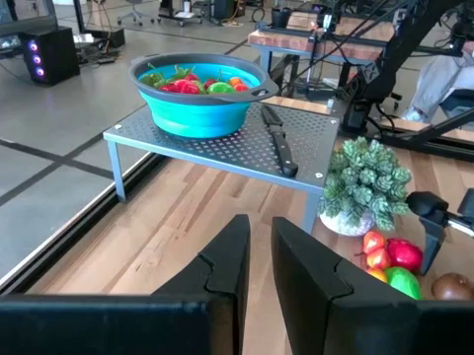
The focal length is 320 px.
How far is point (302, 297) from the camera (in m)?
0.07
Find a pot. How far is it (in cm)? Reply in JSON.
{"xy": [338, 223], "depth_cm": 47.7}
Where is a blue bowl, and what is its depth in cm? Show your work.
Location: (195, 116)
Opposite edges: (142, 96), (272, 96)
Span in pixels = 272 - 142 = 130 px
Physical span ≈ 16.9 cm
Depth = focal length · physical span / span in pixels = 320 · 16.9 / 130 = 41.6 cm
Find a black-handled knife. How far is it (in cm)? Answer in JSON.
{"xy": [272, 119], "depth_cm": 51.6}
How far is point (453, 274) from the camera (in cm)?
42.0
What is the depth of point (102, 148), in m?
2.34
